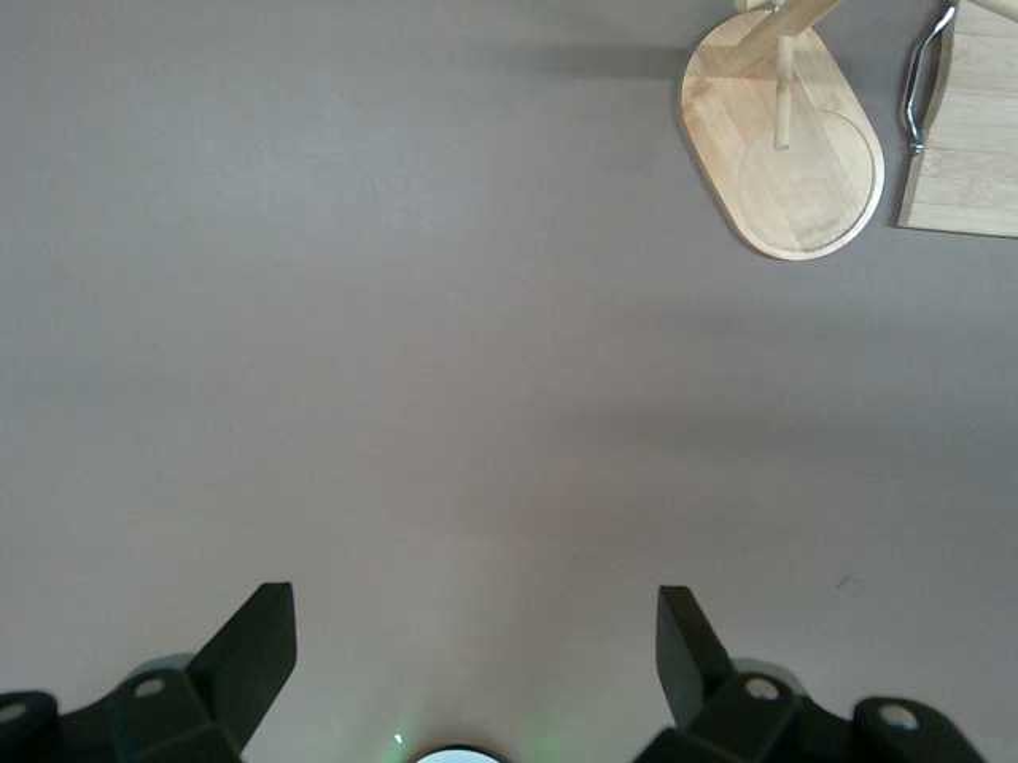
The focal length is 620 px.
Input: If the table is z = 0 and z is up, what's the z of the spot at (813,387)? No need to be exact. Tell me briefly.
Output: It's 0 cm up.
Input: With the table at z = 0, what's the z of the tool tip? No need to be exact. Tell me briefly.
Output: I'd estimate 44 cm.
